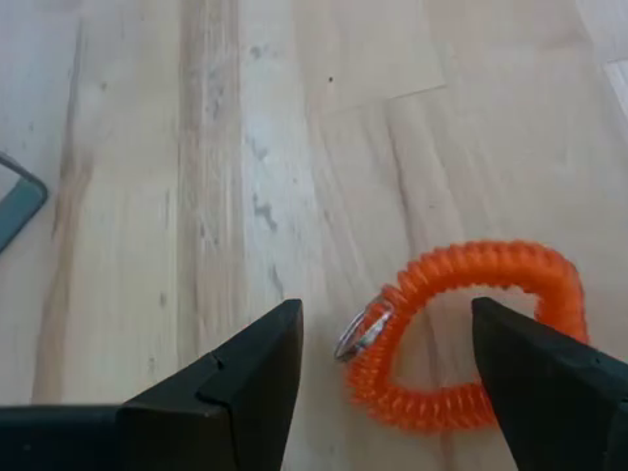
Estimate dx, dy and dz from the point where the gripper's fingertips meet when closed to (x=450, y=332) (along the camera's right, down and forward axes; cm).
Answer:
(1.5, 0.4, -0.5)

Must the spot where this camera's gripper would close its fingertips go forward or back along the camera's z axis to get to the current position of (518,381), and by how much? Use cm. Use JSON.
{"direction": "back", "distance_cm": 2.9}

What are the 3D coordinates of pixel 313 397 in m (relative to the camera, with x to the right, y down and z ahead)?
(0.000, 0.041, 0.107)

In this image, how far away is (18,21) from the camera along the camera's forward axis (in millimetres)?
174

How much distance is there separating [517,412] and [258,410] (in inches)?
1.99

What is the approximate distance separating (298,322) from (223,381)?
0.04 m

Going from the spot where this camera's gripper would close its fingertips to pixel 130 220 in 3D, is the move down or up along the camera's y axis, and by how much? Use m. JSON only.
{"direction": "up", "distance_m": 0.025}

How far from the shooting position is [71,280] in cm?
13.7

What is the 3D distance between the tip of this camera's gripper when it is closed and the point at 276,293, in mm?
31

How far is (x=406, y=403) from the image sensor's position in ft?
0.32

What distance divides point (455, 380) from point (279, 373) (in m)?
0.04

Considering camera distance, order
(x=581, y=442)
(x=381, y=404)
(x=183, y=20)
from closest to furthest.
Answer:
(x=581, y=442) < (x=381, y=404) < (x=183, y=20)

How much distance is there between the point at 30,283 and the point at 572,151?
164 millimetres

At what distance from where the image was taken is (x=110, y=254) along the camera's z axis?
13.5cm

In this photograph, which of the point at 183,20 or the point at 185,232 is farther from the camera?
the point at 183,20

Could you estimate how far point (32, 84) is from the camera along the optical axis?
0.16 metres

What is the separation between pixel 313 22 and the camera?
13.7cm

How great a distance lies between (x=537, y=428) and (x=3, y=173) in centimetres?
17.4

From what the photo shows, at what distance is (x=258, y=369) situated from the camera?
7.1 cm

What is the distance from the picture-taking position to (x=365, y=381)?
3.92 inches

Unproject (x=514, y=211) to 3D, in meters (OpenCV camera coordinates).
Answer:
(0.051, -0.006, 0.104)

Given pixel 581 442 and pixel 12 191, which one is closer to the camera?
pixel 581 442

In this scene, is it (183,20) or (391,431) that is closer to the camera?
(391,431)

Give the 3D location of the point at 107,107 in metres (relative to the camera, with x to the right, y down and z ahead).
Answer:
(-0.070, -0.044, 0.151)

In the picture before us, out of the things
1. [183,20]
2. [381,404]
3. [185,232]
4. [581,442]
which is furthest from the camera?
[183,20]

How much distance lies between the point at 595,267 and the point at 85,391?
14.0cm

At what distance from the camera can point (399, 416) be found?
0.317 feet
